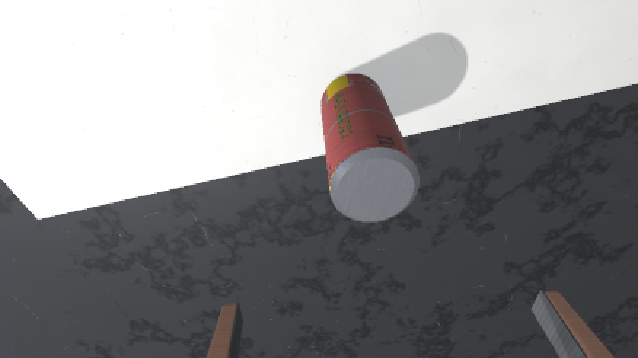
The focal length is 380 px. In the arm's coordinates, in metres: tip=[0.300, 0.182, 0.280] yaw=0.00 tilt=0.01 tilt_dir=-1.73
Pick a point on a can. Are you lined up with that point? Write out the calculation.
Can: pixel (366, 152)
Going straight down, the gripper lands at: (334, 69)
Gap right in the picture: about 0.008 m
Gap up in the picture: about -0.004 m
Picture right, in the arm's axes = (cos(yaw), sin(yaw)) = (cos(0.00), sin(0.00)) = (1.000, 0.000)
Picture up, in the arm's axes = (-sin(yaw), cos(yaw)) = (0.000, 1.000)
Move = gap right * picture right + gap up * picture up = 0.008 * (1.000, 0.000) + (-0.004) * (0.000, 1.000) = (0.008, -0.004) m
New position = tip + move = (0.300, 0.182) + (0.008, -0.004) = (0.308, 0.178) m
Distance to move = sqrt(0.008^2 + (-0.004)^2) = 0.009 m
Lined up (within 0.02 m)? 0.009 < 0.02, so yes
